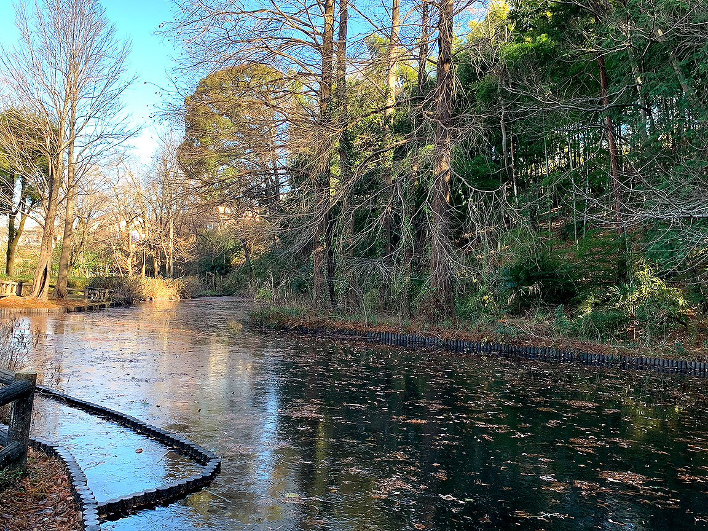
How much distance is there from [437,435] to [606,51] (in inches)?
491

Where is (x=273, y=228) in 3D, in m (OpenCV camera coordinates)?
(-2.69, -1.23, 19.32)

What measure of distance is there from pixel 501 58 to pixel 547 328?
26.4ft

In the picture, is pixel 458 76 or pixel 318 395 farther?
pixel 458 76

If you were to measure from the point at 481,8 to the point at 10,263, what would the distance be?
27171 millimetres

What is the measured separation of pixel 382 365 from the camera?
12178 mm

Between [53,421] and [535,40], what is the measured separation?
64.5ft

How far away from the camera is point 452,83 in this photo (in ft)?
56.1

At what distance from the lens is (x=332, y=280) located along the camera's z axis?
1992 centimetres

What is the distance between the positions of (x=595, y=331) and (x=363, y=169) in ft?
26.6

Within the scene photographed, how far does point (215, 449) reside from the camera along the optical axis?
6.13 meters

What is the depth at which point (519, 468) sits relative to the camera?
19.3ft

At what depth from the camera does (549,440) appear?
696 cm

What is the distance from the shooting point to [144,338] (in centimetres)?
1552

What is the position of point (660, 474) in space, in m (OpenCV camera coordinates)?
(3.04, 2.07, 5.88)

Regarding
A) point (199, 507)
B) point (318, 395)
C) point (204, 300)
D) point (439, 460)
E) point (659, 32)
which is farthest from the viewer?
point (204, 300)

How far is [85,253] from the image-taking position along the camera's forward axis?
43.5 m

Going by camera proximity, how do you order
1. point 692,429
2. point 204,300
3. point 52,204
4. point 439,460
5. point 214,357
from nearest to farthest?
point 439,460
point 692,429
point 214,357
point 52,204
point 204,300

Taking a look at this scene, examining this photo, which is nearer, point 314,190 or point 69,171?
point 314,190

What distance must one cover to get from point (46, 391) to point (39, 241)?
46297mm

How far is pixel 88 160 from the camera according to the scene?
2539cm

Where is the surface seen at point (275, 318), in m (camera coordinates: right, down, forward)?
(-2.68, 1.79, 19.87)
